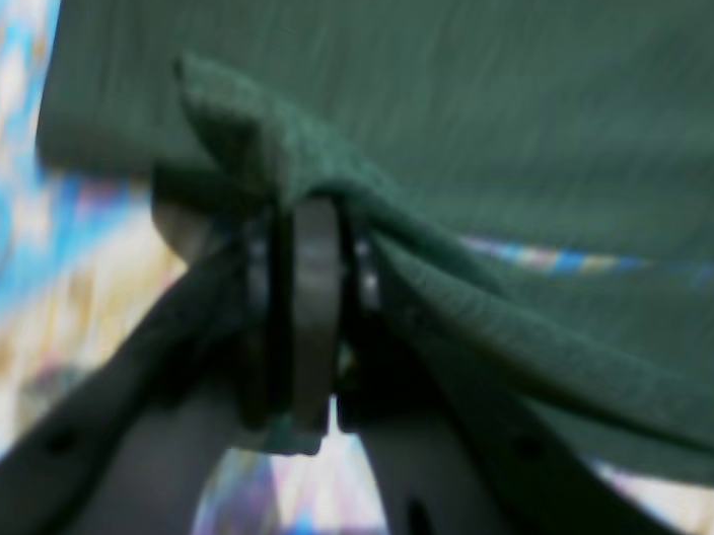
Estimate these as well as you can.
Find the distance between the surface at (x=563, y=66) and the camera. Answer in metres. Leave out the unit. 0.221
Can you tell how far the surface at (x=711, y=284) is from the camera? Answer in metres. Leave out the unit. 0.224
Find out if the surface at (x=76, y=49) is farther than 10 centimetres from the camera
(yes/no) yes
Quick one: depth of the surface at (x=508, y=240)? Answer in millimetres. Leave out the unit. 214
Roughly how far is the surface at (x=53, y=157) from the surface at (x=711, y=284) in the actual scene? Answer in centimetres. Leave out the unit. 24.4
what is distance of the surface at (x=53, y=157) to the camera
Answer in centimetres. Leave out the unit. 17.3
